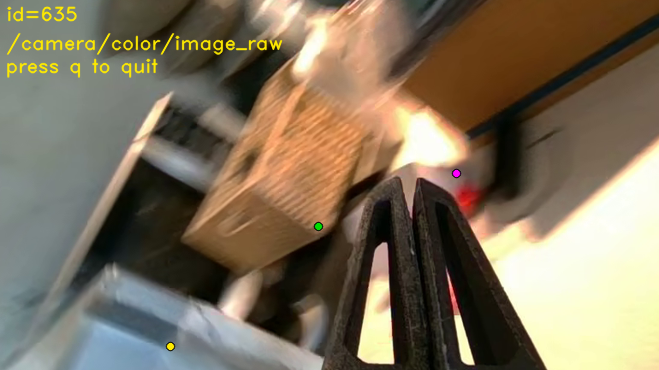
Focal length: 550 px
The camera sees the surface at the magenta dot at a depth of 0.603 meters.
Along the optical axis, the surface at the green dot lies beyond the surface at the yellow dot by 0.615 meters.
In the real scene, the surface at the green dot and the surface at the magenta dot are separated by 0.284 meters, point to point.
